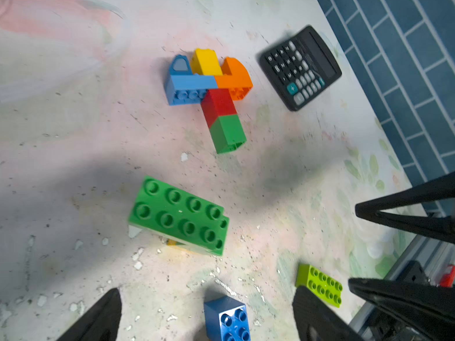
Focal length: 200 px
The joined bricks seen at (219, 103) lies roughly 221 millimetres from the fingertips.
From the fingertips, the distance to the long green brick seen at (179, 215) comes to 53 millimetres.
Laterally, the blue brick seen at (227, 320) lies away from the gripper tips by 19 millimetres right.
Straight-line range from the fingertips to the calculator seen at (300, 67): 413 millimetres.
From where the picture was taken, the blue brick seen at (227, 320) is about 190 millimetres away.
On the wrist cam picture, the blue brick seen at (227, 320) is away from where the fingers aim, vertically, by 112 millimetres down.
